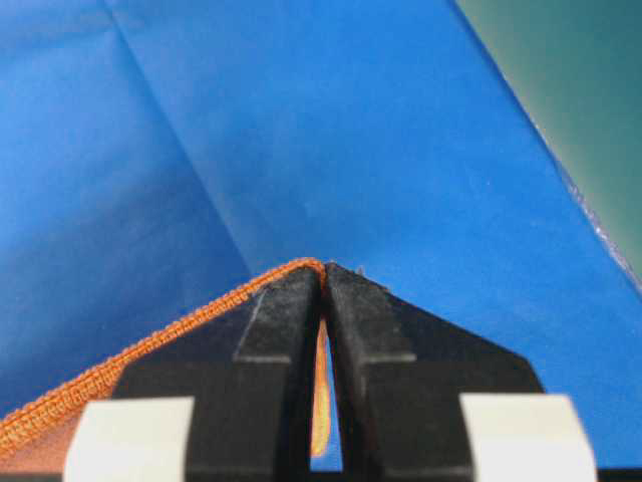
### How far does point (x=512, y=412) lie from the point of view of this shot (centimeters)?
8.0 centimeters

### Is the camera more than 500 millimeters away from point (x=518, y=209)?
no

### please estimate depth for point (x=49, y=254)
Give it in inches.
12.0 inches

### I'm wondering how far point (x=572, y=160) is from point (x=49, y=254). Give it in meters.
0.263 meters

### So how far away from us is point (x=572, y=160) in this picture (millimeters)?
337 millimeters

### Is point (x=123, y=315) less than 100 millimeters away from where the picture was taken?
no

